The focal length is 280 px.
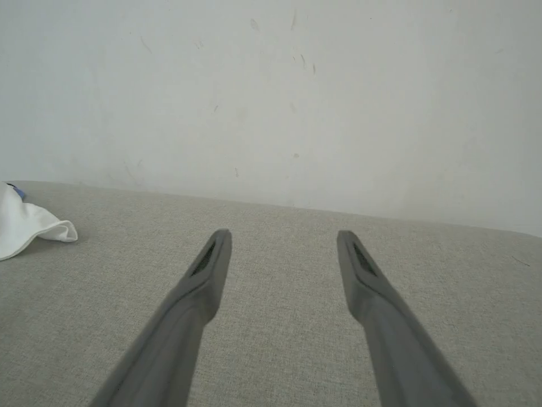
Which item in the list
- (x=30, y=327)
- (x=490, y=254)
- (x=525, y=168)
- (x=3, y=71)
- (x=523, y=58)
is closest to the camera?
(x=30, y=327)

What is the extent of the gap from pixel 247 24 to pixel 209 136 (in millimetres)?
206

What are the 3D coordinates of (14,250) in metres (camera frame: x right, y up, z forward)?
(-0.304, -0.056, 0.334)

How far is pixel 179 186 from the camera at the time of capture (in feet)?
2.14

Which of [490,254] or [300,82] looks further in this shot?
[300,82]

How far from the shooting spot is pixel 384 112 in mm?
464

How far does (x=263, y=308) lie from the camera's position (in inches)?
10.06

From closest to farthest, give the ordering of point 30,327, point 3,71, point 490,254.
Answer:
point 30,327, point 490,254, point 3,71

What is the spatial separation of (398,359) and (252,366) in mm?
178

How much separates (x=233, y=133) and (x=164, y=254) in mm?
300

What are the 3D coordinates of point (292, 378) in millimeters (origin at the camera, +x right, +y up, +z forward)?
(16, -131, 199)

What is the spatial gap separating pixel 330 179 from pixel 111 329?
0.43 metres

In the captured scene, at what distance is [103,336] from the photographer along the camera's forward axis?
236 mm

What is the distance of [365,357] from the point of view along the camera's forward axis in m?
0.21

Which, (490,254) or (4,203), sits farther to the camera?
(4,203)

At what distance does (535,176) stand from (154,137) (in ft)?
2.35

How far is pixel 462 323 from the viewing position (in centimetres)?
23.7

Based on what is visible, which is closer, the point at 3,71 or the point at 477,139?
the point at 477,139

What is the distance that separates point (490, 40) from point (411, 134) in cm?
15.8

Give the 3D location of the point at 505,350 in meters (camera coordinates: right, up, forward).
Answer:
(0.199, -0.124, 0.212)

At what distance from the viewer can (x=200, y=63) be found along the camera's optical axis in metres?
0.51

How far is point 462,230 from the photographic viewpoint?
392mm

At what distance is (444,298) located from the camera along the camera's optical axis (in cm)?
26.5
